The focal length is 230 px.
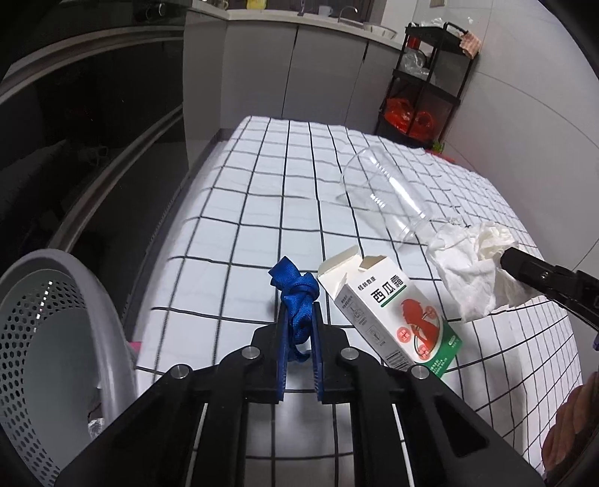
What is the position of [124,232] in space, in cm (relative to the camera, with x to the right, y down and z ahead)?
(-42.3, -4.5, 43.5)

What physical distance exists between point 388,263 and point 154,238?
2.266 feet

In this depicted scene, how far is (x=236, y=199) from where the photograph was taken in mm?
230

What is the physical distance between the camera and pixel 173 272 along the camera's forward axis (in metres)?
0.162

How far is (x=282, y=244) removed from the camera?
0.202 metres

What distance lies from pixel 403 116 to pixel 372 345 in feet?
3.421

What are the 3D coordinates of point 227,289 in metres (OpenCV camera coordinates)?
(-0.054, 0.029, 0.164)

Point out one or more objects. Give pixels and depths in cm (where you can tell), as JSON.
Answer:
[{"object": "grey perforated bin", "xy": [45, 318]}, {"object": "black shelf rack", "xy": [419, 92], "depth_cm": 90.4}, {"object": "checked tablecloth", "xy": [262, 210], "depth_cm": 22.7}, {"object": "clear plastic cup", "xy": [378, 195]}, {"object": "knotted blue strap", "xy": [296, 289], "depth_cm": 12.2}]

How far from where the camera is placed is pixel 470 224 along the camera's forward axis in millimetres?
291

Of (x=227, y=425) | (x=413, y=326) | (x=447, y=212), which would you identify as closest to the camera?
(x=227, y=425)

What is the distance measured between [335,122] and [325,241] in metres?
1.184

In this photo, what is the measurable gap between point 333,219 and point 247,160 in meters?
0.144

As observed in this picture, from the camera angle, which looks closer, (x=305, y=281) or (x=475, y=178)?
(x=305, y=281)

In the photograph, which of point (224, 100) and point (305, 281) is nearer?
point (305, 281)

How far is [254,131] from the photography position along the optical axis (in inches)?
13.90

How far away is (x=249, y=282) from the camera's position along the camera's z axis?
17.2 centimetres

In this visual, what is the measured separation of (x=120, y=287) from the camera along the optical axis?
43.4 cm

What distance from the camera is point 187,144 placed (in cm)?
74.4
